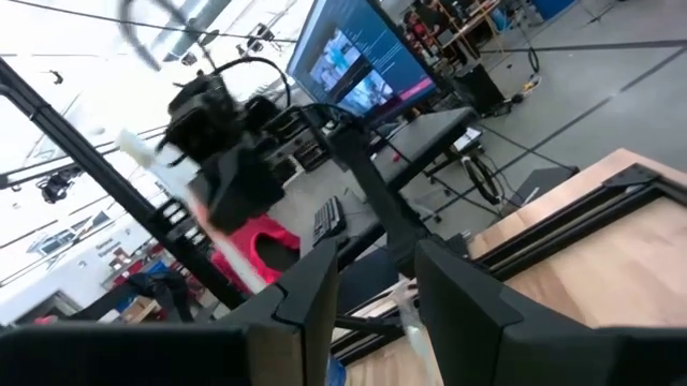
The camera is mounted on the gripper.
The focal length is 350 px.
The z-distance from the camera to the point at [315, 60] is 1.23 metres.
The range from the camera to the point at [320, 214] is 1.56 metres.
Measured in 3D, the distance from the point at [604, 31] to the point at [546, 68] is 0.58 metres.
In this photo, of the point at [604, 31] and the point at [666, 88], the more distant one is the point at [604, 31].
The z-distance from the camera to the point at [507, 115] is 3.57 metres.
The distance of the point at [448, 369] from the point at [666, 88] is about 2.99 metres.
